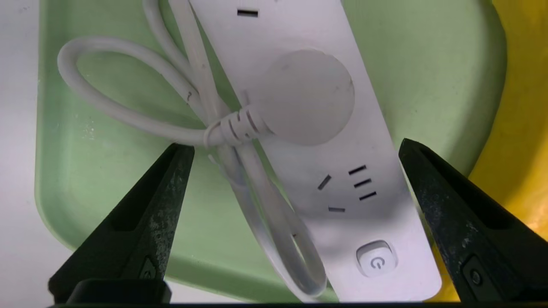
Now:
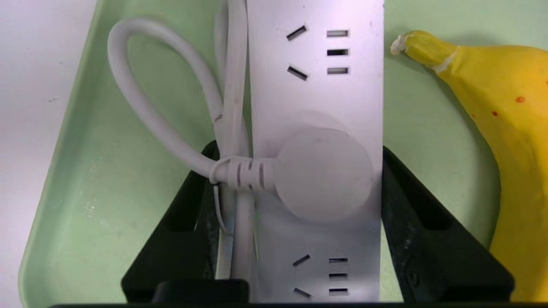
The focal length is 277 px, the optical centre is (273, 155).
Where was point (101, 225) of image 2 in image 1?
[103, 146]
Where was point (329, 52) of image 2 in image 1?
out of view
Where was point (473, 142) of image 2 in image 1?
[479, 22]
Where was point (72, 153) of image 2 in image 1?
[60, 74]
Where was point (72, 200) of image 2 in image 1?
[70, 124]
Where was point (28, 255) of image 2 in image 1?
[39, 180]
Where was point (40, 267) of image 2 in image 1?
[53, 192]
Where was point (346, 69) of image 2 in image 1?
out of view
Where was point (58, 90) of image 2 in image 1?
[27, 4]
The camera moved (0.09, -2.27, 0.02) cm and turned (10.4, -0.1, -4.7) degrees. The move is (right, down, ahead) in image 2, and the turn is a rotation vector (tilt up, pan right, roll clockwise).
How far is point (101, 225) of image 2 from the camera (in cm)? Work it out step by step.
In image 1: (103, 146)
Lens distortion: small
Without the rotation = (103, 146) rotated by (-10.4, 0.1, 4.7) degrees = (102, 182)
Parallax in y = 182 - 225 = -43 px
Pixels from centre = 182 - 155 = 27 px
Depth = (focal length * move down - pixels from centre * move ahead) / parallax = (277 * (-2.27) - 27 * 0.02) / (-43) = (-628.79 - 0.54) / (-43) = -629.33 / (-43) = 14.6 cm
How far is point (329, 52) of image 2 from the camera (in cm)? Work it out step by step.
In image 1: out of view, so can't triangulate
Depth ~ 10.1 cm
